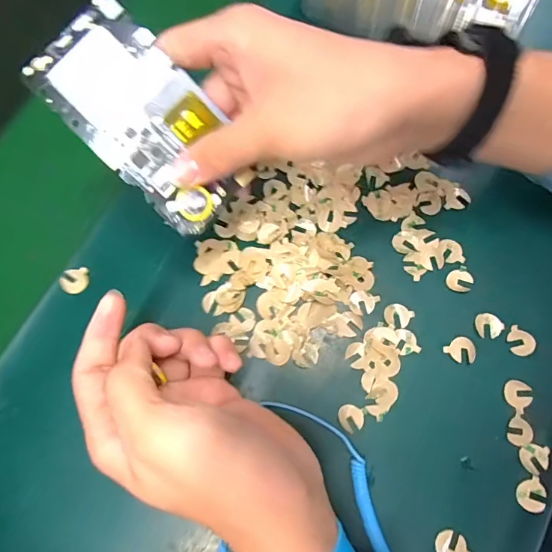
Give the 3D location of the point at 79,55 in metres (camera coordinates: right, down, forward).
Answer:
(-0.108, -0.120, 0.242)

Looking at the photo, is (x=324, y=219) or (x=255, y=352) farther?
(x=324, y=219)

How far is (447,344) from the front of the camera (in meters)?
0.292

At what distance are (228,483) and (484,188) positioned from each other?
27.2 centimetres

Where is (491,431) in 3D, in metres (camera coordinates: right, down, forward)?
(0.136, 0.098, 0.274)

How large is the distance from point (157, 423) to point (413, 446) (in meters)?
0.172

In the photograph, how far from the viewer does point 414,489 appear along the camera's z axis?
0.264 m

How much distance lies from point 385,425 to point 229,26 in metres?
0.246

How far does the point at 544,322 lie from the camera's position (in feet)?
0.969

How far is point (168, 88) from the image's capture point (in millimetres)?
250

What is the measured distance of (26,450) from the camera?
28.7cm

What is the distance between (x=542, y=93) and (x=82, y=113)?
24.6 cm

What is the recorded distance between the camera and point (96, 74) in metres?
0.245

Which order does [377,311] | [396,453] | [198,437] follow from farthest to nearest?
1. [377,311]
2. [396,453]
3. [198,437]

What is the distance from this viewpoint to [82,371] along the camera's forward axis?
0.230 metres

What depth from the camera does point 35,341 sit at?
300 millimetres

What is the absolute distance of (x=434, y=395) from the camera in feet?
0.928

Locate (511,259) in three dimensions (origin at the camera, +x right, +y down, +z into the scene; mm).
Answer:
(167, -11, 313)

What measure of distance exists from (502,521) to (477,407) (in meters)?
0.066

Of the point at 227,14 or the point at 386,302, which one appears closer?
the point at 227,14

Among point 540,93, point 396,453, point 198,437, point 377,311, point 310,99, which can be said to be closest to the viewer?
point 198,437

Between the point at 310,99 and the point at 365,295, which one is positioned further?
the point at 365,295

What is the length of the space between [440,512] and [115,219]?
0.296 m
